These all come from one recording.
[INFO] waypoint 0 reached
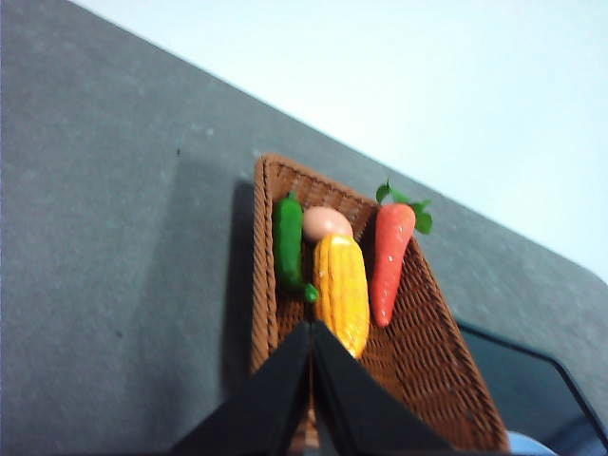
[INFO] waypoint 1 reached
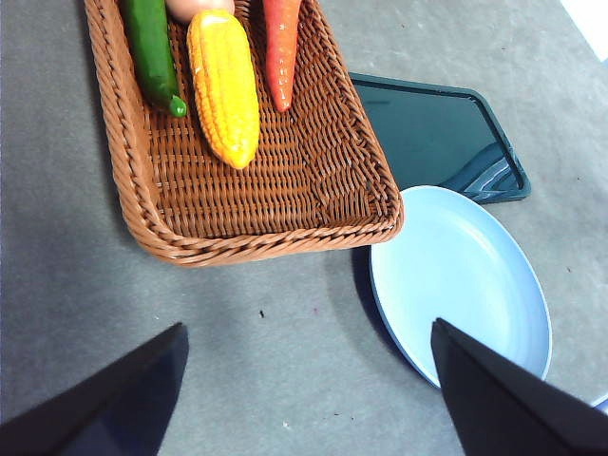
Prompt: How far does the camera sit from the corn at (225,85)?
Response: 30.6 centimetres

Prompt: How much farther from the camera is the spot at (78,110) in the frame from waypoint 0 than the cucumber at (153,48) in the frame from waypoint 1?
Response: 12.2 centimetres

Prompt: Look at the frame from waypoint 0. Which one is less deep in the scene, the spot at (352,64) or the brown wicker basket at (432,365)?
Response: The brown wicker basket at (432,365)

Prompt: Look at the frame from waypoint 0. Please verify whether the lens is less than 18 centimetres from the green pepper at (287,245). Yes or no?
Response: No

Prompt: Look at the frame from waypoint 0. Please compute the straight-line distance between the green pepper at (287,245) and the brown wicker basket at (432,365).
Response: 15.9 centimetres

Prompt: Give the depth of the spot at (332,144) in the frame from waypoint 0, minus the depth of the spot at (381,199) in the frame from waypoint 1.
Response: 44.9 centimetres

